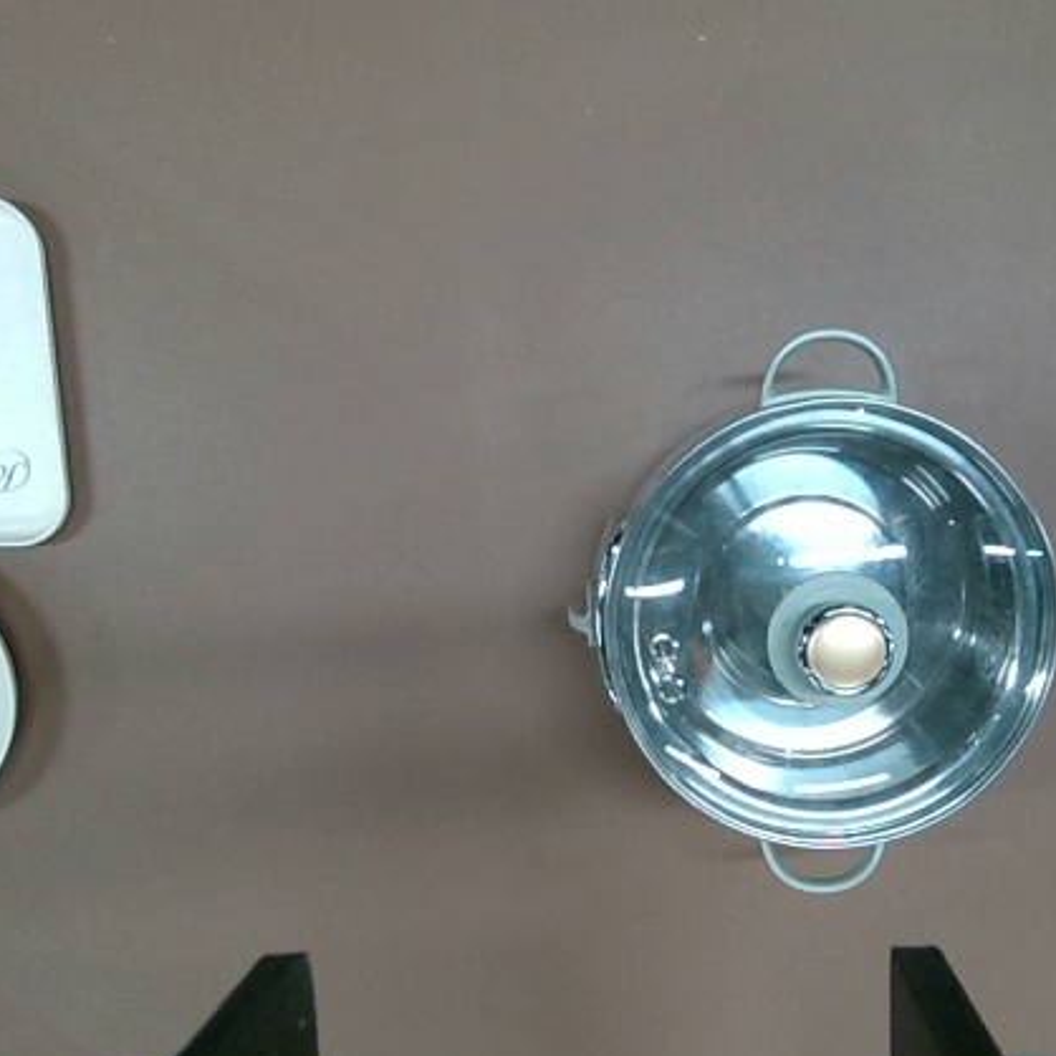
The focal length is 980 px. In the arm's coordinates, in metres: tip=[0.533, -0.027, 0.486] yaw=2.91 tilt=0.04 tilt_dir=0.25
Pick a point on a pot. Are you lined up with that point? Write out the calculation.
Pot: at (834, 645)
Going straight down, the gripper lands at: (671, 613)
Error right in the image: about 0.082 m
Error up in the image: about -0.001 m
Image right, in the arm's axes = (cos(yaw), sin(yaw)) = (cos(2.91), sin(2.91)) = (-0.973, 0.230)
Image up, in the arm's axes = (-sin(yaw), cos(yaw)) = (-0.230, -0.973)
Move = error right * image right + error up * image up = 0.082 * (-0.973, 0.230) + (-0.001) * (-0.230, -0.973) = (-0.080, 0.020) m
New position = tip + move = (0.533, -0.027) + (-0.080, 0.020) = (0.453, -0.007) m
Length of the move = sqrt((-0.080)^2 + 0.020^2) = 0.082 m
Lined up (within 0.02 m)? 0.082 >= 0.02, so no
